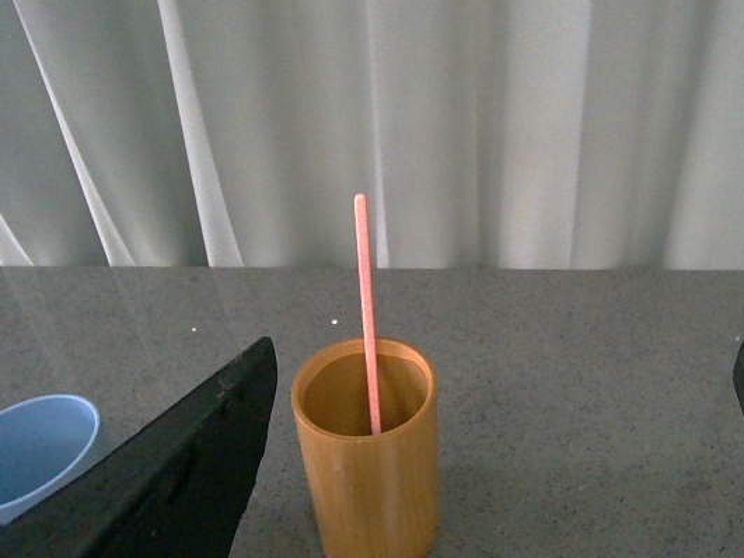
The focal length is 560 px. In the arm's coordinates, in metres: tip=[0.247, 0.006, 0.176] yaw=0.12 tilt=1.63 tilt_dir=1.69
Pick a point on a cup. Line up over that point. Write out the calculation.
Cup: pixel (372, 481)
Going straight down, the gripper lands: below the picture
Error right in the picture ≈ -0.055 m
Error up in the picture ≈ 0.123 m
Picture right, in the arm's axes = (cos(yaw), sin(yaw)) = (cos(0.12), sin(0.12)) = (0.993, 0.120)
Picture up, in the arm's axes = (-sin(yaw), cos(yaw)) = (-0.120, 0.993)
Move = error right * picture right + error up * picture up = -0.055 * (0.993, 0.120) + 0.123 * (-0.120, 0.993) = (-0.069, 0.116) m
New position = tip + move = (0.247, 0.006) + (-0.069, 0.116) = (0.178, 0.122) m
Distance to move = sqrt((-0.069)^2 + 0.116^2) = 0.135 m
Lined up already (within 0.02 m)? 0.135 >= 0.02, so no
